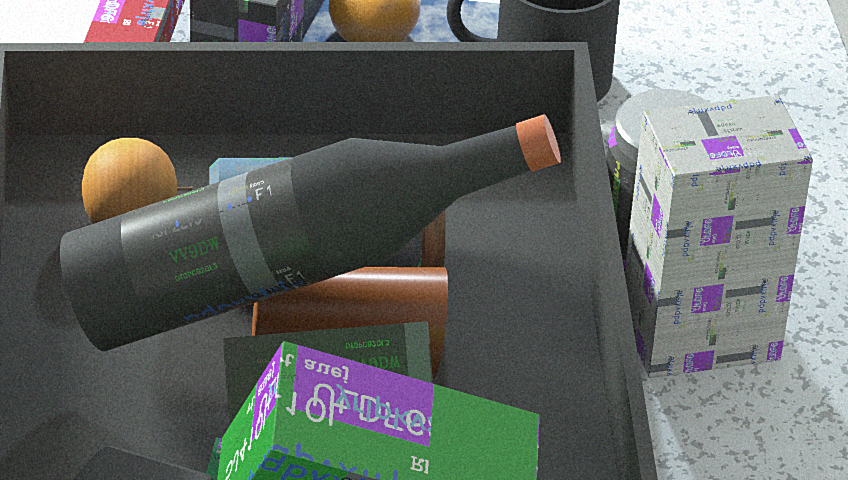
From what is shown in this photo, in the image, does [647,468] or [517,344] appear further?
[517,344]

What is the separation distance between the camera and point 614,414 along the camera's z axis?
185.9 cm

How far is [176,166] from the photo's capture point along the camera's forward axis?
2052 millimetres

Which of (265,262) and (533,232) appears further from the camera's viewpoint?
(533,232)

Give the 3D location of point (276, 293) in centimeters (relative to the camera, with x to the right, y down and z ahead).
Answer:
(-8.8, 3.2, 182.2)

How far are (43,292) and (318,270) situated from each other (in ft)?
0.77

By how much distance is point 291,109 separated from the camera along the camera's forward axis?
6.790 ft

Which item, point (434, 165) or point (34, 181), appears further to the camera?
point (34, 181)

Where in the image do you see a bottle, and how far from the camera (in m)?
[278, 228], 1.791 m

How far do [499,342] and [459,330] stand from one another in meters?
0.03

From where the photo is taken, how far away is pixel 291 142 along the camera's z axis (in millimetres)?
2077

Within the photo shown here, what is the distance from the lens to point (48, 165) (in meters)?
2.05

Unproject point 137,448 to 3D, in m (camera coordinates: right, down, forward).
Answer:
(-0.174, 0.127, 1.847)

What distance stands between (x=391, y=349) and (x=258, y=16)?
1.292ft

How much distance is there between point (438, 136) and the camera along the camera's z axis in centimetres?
208.9

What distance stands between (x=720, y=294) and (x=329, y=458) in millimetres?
378

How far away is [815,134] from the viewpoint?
211.3 cm

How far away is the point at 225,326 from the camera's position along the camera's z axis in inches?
76.12
